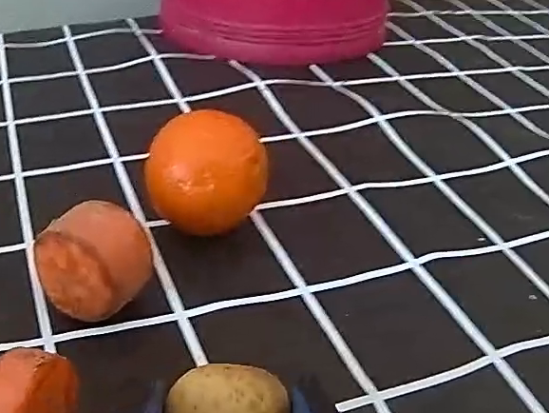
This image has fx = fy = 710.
**Question:** What's the depth of the orange at 205,167 in this frame?
[A] 40.8 cm
[B] 148.0 cm
[C] 21.4 cm
[D] 77.7 cm
**Answer:** C

**Question:** From this photo, how wide is the orange at 205,167?
[A] 3.8 cm
[B] 2.7 cm
[C] 1.9 cm
[D] 1.3 cm
**Answer:** A

